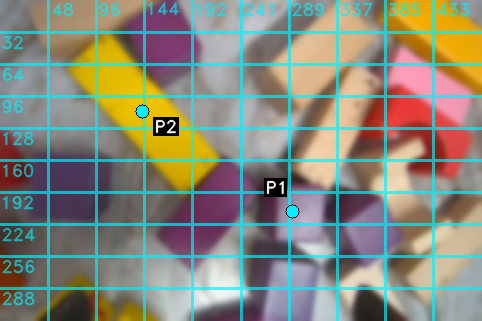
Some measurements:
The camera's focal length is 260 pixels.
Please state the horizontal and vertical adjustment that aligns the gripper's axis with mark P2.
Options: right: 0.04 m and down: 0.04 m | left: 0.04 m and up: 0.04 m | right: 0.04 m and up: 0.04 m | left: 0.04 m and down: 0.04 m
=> left: 0.04 m and up: 0.04 m
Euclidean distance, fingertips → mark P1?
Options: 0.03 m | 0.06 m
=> 0.06 m
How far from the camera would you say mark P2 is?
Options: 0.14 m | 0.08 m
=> 0.14 m
